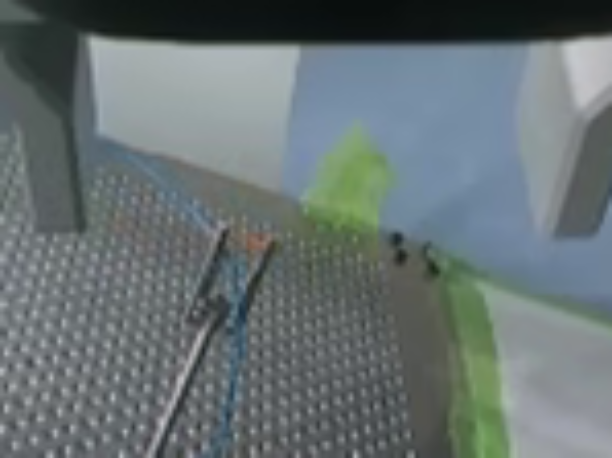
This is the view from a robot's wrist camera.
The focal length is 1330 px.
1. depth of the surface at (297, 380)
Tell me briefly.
Close to 0.91 m.
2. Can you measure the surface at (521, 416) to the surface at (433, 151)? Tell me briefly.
Close to 0.45 m.
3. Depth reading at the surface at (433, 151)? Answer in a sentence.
It's 1.38 m away.
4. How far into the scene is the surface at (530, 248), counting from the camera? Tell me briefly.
Depth: 1.32 m.
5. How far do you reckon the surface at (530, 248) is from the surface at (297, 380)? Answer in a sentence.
I'd say 0.48 m.
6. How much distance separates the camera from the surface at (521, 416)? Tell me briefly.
Approximately 0.99 m.
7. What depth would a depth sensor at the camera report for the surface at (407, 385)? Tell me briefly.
Estimated at 0.96 m.
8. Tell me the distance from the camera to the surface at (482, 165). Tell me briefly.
Approximately 1.38 m.
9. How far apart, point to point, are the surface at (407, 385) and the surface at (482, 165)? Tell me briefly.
Approximately 0.47 m.
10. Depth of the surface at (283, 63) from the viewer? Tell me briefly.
About 1.54 m from the camera.
